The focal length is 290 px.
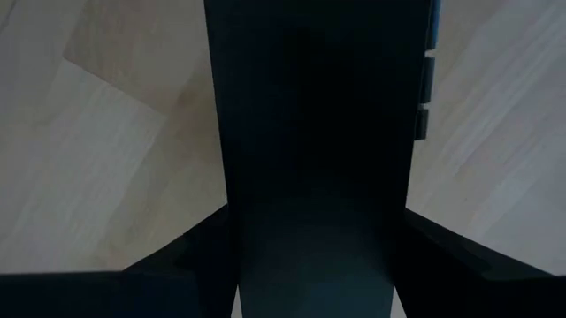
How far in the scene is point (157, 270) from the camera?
2.22 inches

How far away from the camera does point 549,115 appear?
13.8 cm

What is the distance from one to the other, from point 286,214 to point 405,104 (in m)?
0.042

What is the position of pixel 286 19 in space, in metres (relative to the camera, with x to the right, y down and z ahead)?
(0.000, -0.031, 0.064)

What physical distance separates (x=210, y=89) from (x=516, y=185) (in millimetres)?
161

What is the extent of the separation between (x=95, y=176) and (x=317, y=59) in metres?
0.111

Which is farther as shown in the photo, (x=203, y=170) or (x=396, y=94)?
(x=203, y=170)

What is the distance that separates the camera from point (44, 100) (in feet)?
0.365

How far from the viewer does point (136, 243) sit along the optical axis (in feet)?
0.451

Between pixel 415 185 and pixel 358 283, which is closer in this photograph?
pixel 358 283

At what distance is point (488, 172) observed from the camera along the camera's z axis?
146mm

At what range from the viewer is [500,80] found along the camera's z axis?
0.129 meters

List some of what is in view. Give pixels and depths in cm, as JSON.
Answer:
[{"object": "duct", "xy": [309, 115], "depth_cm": 7.1}]

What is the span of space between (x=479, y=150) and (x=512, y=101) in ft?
0.086

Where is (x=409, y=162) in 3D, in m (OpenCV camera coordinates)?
(0.032, 0.001, 0.075)

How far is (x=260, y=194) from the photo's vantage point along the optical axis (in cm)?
7.8

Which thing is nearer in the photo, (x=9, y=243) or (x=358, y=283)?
(x=358, y=283)

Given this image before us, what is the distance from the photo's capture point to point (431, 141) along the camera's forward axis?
0.446 ft
